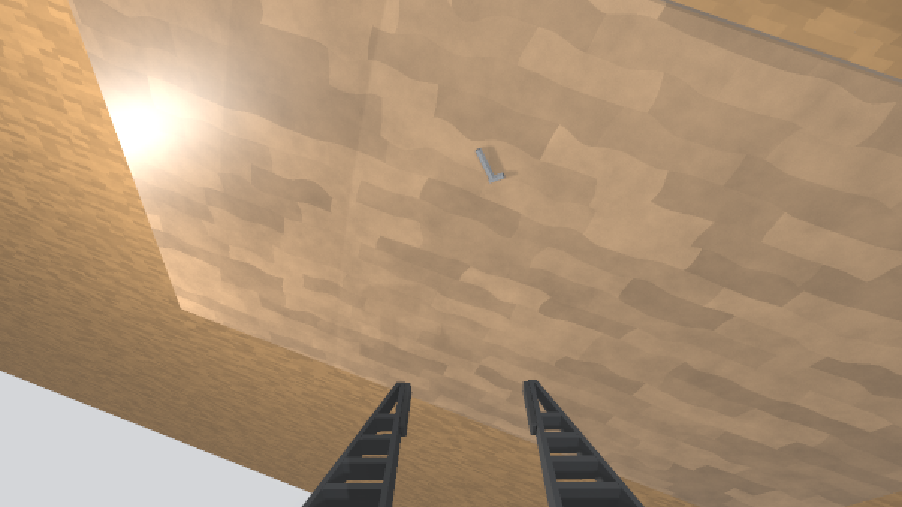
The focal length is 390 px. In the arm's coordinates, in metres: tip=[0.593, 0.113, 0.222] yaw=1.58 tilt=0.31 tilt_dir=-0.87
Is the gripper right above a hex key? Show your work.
Hex key: pixel (488, 168)
Where the gripper would land: (538, 87)
Gap right in the picture ≈ -0.044 m
Gap up in the picture ≈ -0.084 m
Picture right, in the arm's axes = (cos(yaw), sin(yaw)) = (cos(1.58), sin(1.58)) = (-0.009, 1.000)
Picture up, in the arm's axes = (-sin(yaw), cos(yaw)) = (-1.000, -0.009)
Move = gap right * picture right + gap up * picture up = -0.044 * (-0.009, 1.000) + (-0.084) * (-1.000, -0.009) = (0.084, -0.043) m
New position = tip + move = (0.593, 0.113) + (0.084, -0.043) = (0.677, 0.070) m
Length of the move = sqrt(0.084^2 + (-0.043)^2) = 0.094 m
Lined up (within 0.02 m)? 0.094 >= 0.02, so no
